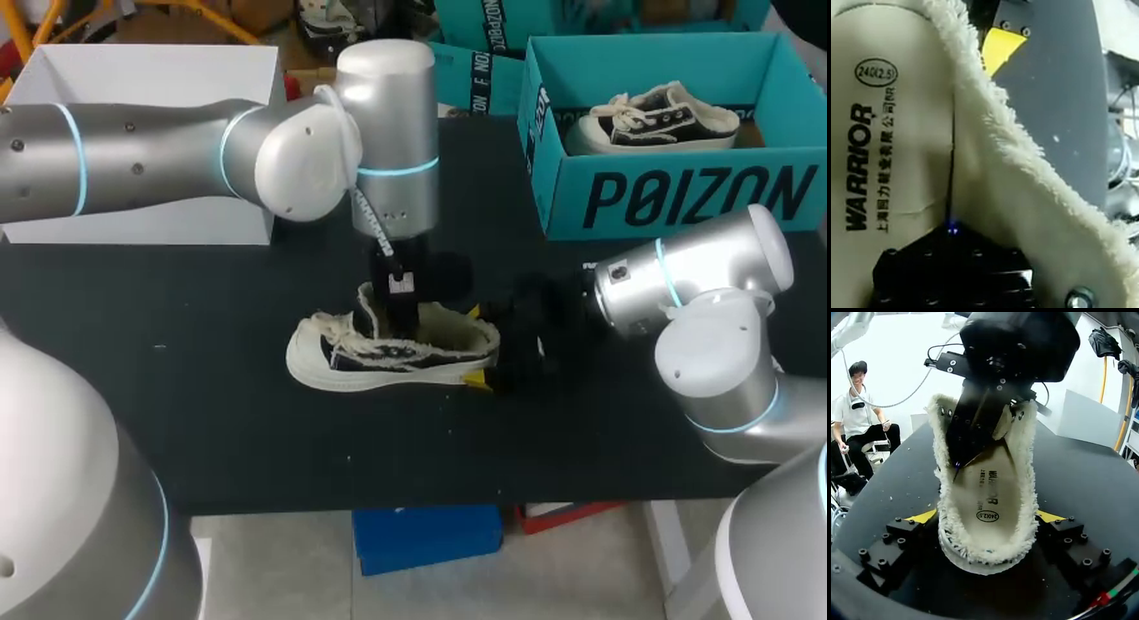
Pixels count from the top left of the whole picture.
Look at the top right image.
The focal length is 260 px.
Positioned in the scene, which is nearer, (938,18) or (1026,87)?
(938,18)

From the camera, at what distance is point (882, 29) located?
88mm

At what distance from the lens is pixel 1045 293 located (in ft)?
0.241

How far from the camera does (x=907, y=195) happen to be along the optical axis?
0.327 feet

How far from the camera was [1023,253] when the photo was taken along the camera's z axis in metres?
0.085

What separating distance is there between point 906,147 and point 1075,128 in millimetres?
124

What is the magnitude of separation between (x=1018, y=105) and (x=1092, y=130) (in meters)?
0.073

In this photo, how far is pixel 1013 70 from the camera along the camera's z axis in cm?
14.8

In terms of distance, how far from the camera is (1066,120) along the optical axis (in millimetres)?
169

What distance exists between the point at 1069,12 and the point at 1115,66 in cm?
80.0

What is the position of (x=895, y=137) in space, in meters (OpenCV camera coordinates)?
(-0.035, -0.006, 0.096)

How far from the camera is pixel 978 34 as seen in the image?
10.4 centimetres

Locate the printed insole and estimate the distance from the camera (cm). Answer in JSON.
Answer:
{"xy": [860, 165], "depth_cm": 9.0}

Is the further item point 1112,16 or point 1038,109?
point 1112,16

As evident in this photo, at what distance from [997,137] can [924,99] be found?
3.6cm

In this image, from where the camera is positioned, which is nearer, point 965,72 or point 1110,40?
point 965,72

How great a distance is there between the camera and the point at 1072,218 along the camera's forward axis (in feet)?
0.219

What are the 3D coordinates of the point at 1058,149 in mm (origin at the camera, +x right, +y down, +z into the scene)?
(49, -2, 166)
